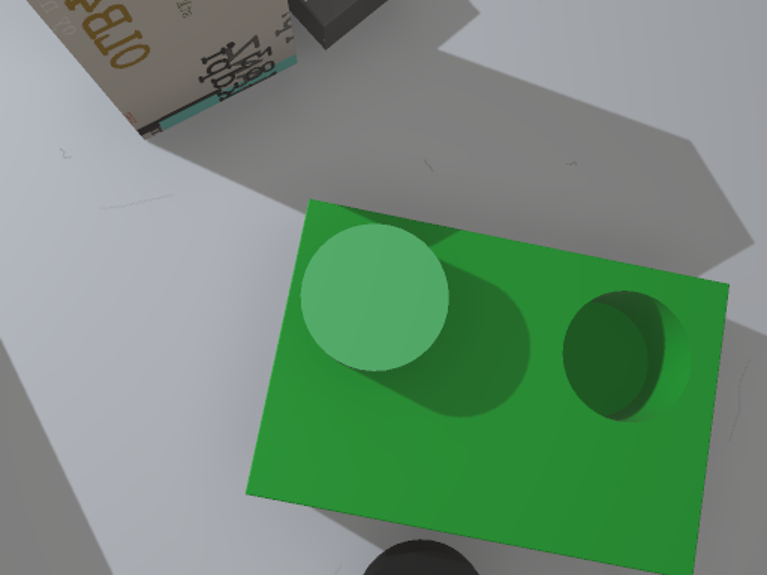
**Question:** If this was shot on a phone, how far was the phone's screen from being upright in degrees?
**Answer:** 82

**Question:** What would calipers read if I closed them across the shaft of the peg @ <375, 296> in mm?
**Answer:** 50

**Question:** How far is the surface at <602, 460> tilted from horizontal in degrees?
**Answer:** 0

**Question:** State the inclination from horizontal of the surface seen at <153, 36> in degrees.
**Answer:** 90

